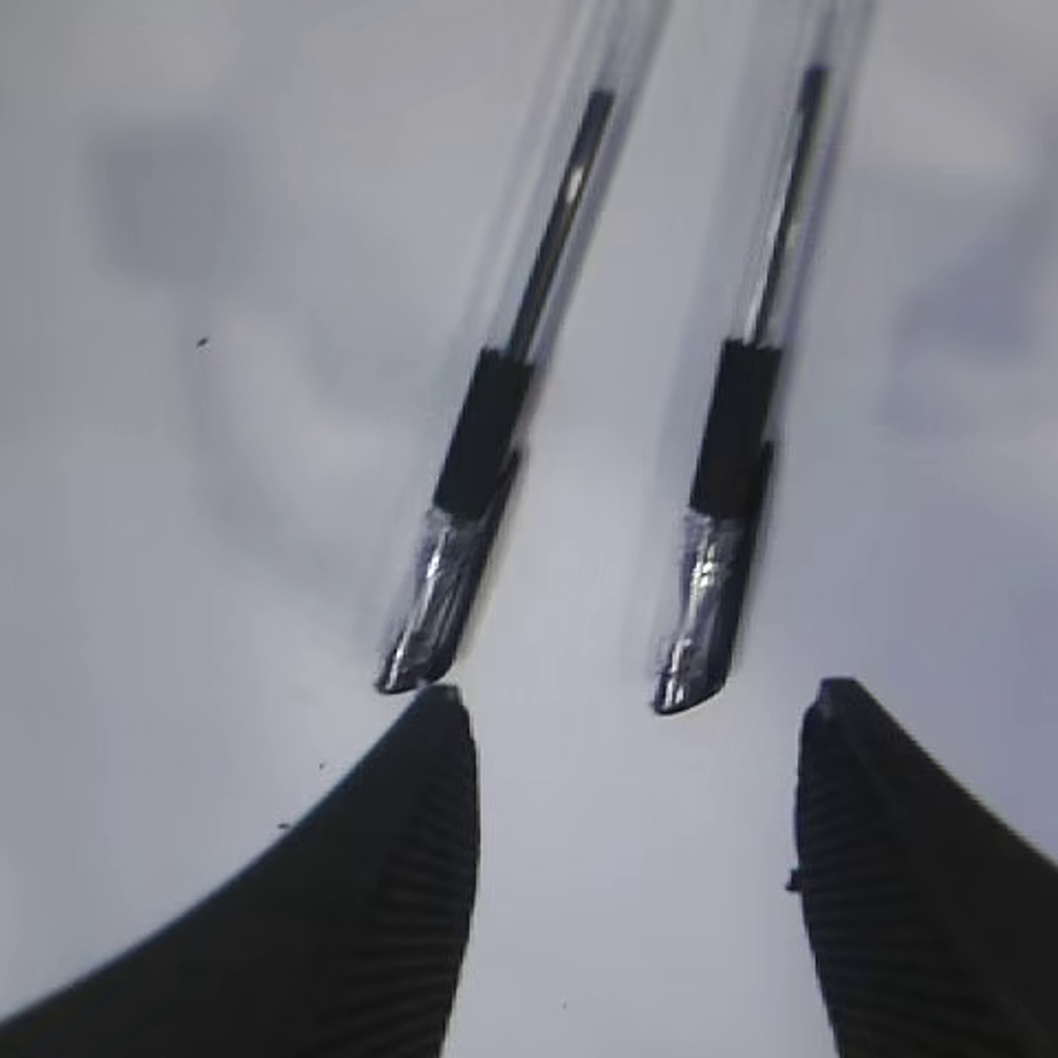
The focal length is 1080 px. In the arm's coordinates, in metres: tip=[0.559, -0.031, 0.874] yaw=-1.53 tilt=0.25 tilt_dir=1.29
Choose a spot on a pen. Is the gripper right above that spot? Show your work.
Pen: at (721, 508)
Spot straight below the gripper: (719, 496)
Error right in the image ≈ 0.000 m
Error up in the image ≈ -0.001 m
Image right, in the arm's axes = (cos(yaw), sin(yaw)) = (cos(-1.53), sin(-1.53)) = (0.041, -0.999)
Image up, in the arm's axes = (-sin(yaw), cos(yaw)) = (0.999, 0.041)
Move = error right × image right + error up × image up = 0.000 × (0.041, -0.999) + (-0.001) × (0.999, 0.041) = (-0.001, 0.000) m
Goal = tip + move = (0.559, -0.031) + (-0.001, 0.000) = (0.558, -0.031) m
Length of the move = √((-0.001)² + 0.000²) = 0.001 m
Lined up (within 0.02 m)? 0.001 < 0.02, so yes
